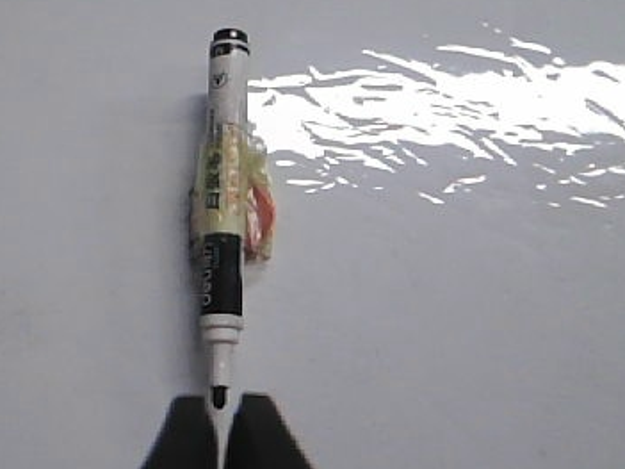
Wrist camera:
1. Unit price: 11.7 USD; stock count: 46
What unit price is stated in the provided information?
11.7 USD
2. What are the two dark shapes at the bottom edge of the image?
They are the fingers of the gripper.
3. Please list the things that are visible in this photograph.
The photograph shows a black and white marker, a yellowish and red item beside it, a glossy pale surface and two dark gripper fingers.
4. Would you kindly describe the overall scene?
An uncapped marker lies with its dark tip pointing downward on a pale, glossy surface, with a yellowish and red item against its middle. Bright, streaky reflections cover the upper right of the surface. Two dark gripper fingers are visible at the bottom edge.
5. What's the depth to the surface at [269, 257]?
31.6 centimetres.
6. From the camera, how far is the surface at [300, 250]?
32.3 centimetres.
